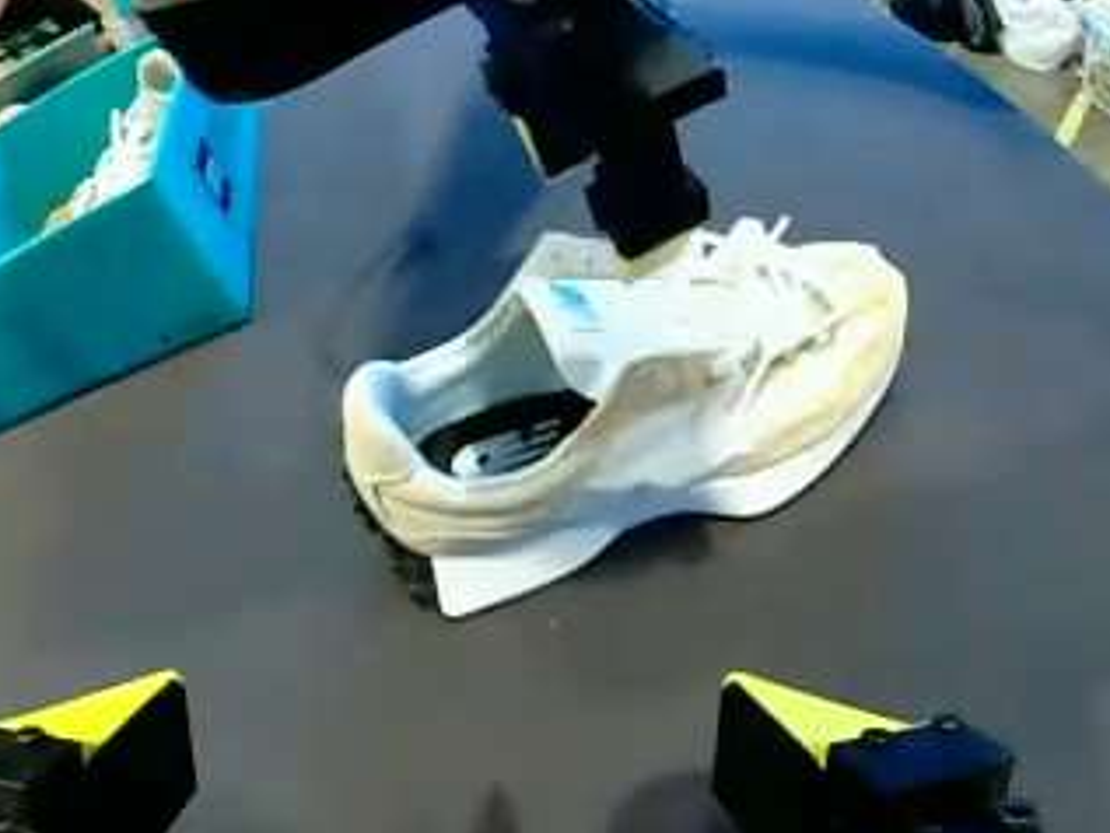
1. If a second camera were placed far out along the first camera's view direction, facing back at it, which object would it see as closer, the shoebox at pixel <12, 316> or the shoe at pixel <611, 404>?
The shoebox.
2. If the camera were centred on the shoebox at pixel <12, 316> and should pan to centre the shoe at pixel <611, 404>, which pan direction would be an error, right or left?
Left.
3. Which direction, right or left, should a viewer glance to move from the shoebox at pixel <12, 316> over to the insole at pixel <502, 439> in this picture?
Right.
